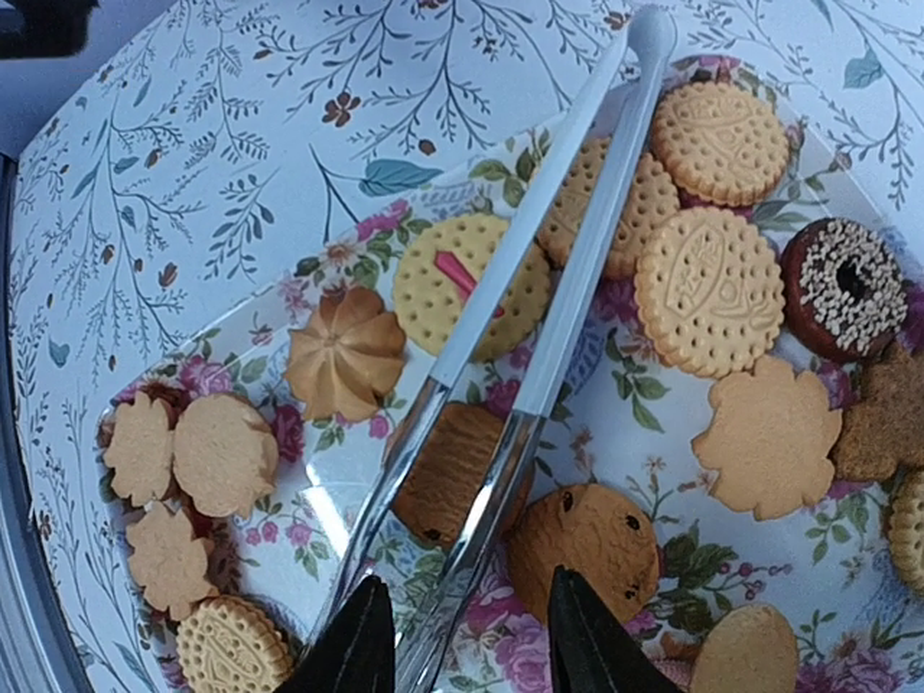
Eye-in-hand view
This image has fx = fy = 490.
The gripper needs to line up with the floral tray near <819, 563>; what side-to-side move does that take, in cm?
right: 10.4 centimetres

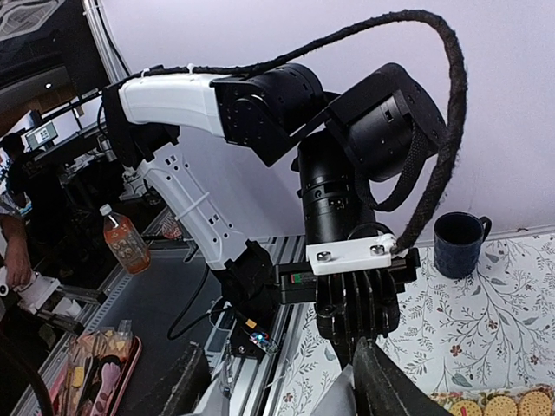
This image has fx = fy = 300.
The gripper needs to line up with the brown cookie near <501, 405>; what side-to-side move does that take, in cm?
right: 27.6 centimetres

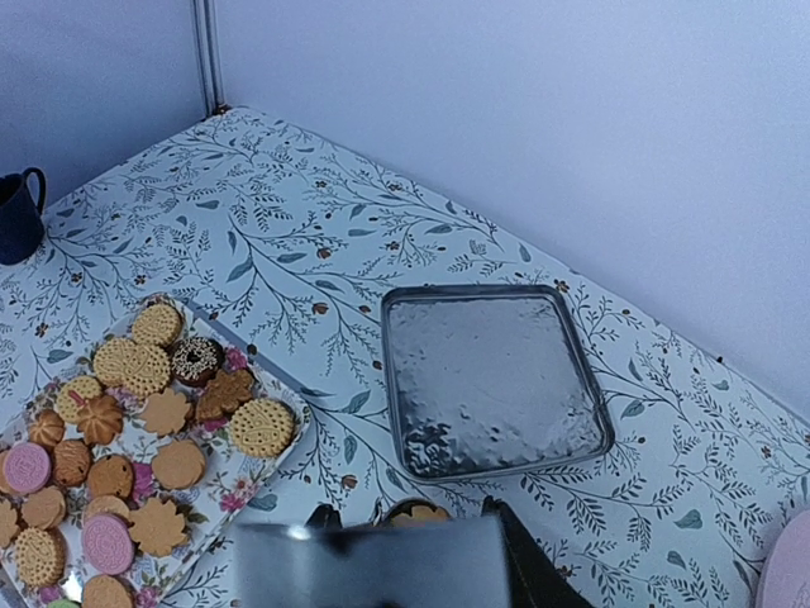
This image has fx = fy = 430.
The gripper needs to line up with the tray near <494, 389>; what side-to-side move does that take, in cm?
right: 7.3 centimetres

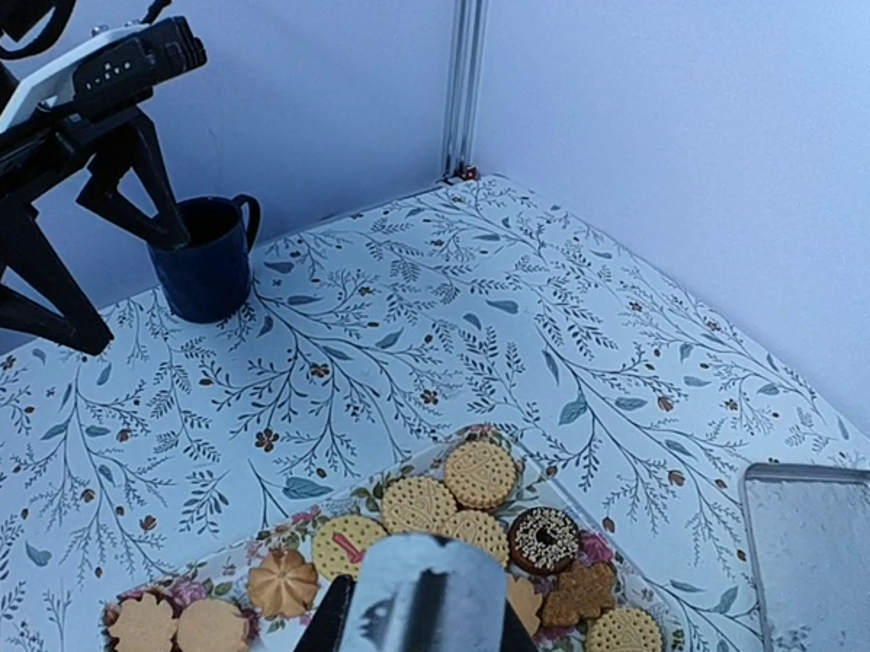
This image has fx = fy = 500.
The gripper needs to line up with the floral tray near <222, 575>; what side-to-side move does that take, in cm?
left: 11.3 centimetres

